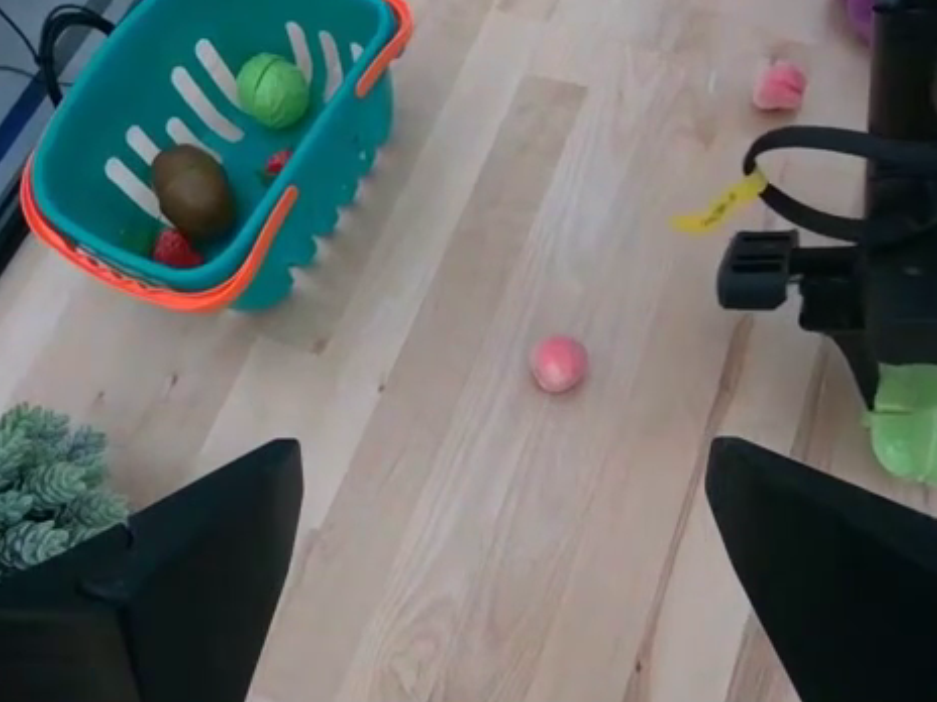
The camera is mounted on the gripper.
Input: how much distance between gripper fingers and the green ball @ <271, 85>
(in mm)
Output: Around 416 millimeters, I'd say.
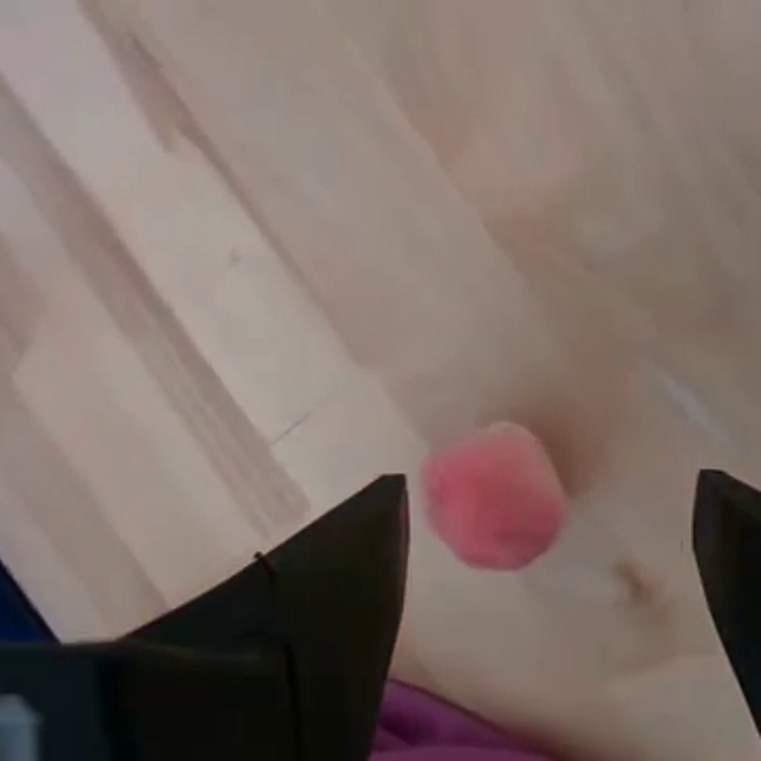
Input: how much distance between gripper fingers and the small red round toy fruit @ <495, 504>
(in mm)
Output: Around 21 millimeters, I'd say.
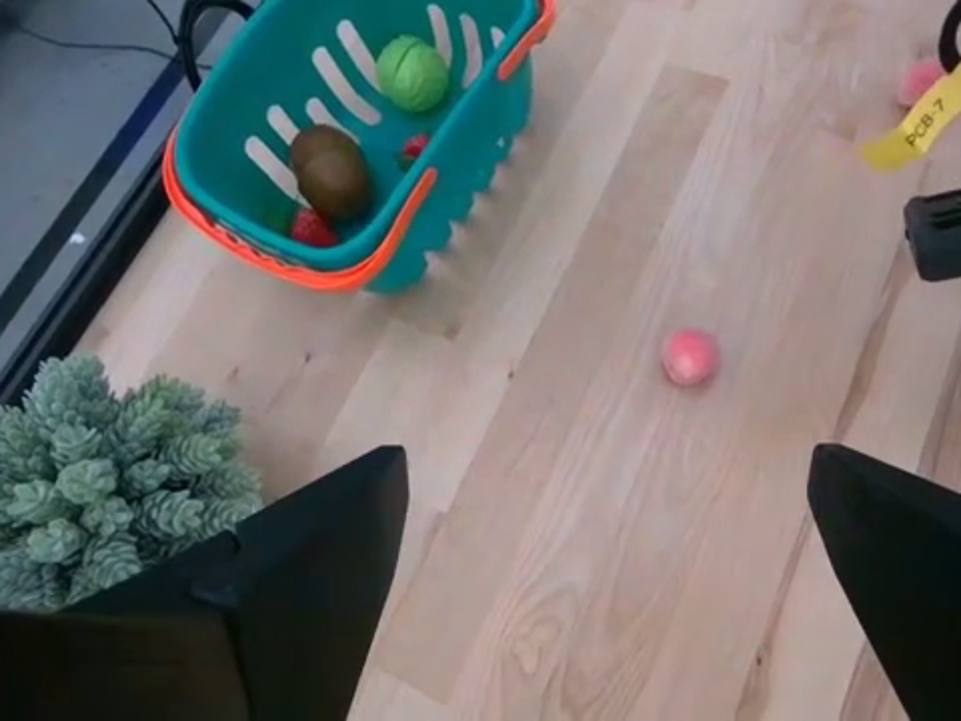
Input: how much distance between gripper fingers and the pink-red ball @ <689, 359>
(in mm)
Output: Around 270 millimeters, I'd say.
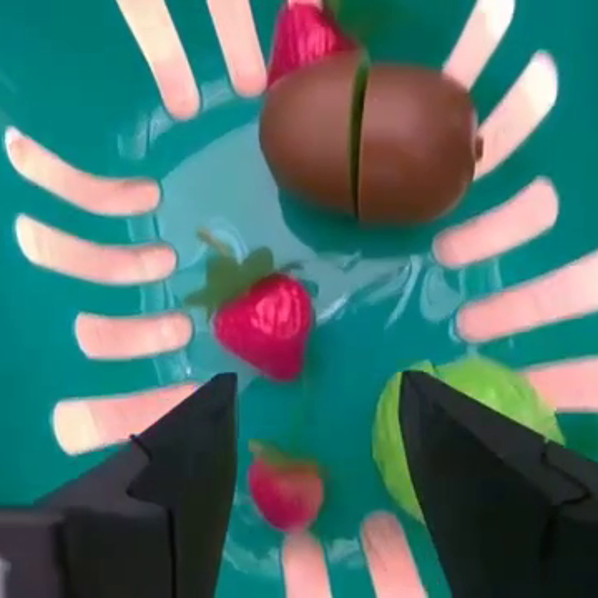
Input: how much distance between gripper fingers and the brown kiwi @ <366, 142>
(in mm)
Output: Around 67 millimeters, I'd say.
